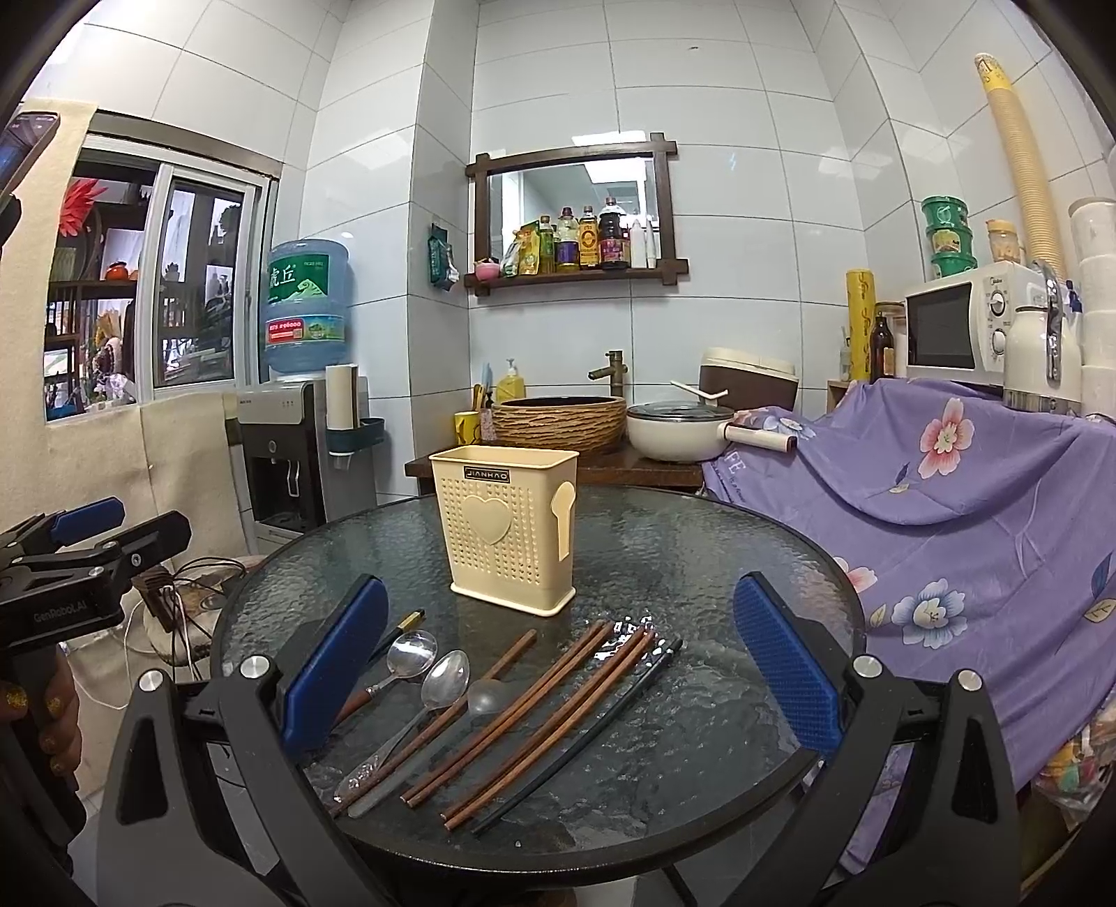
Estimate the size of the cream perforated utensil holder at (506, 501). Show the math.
Actual span ≈ 17.0 cm
Edges: (501, 604), (503, 447)
Apparent span = √((503 - 501)² + (604 - 447)²) = 157 px
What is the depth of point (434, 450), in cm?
132.4
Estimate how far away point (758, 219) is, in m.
1.216
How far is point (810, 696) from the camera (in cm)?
6.7
